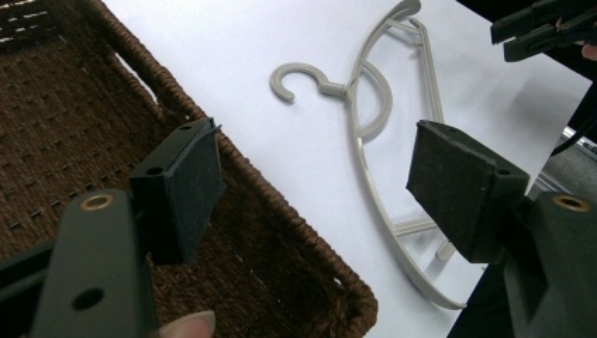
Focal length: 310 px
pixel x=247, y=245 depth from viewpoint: 20 centimetres
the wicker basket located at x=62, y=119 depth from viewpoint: 26 centimetres
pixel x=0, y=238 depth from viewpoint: 20 centimetres
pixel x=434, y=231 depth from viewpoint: 28 centimetres
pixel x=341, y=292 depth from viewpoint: 12 centimetres
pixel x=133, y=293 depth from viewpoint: 5 centimetres
